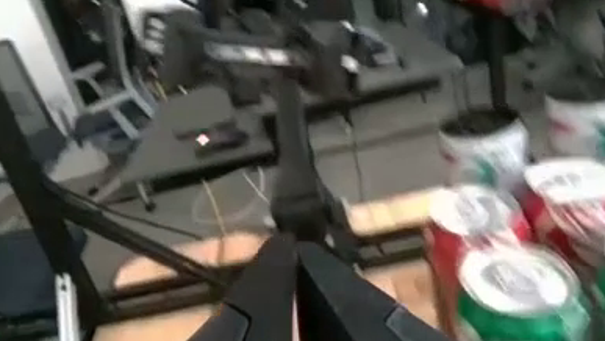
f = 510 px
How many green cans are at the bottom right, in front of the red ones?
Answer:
One
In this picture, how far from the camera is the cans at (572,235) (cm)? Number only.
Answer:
32.8
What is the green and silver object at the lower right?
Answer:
A drink can
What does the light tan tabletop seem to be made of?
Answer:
Wood
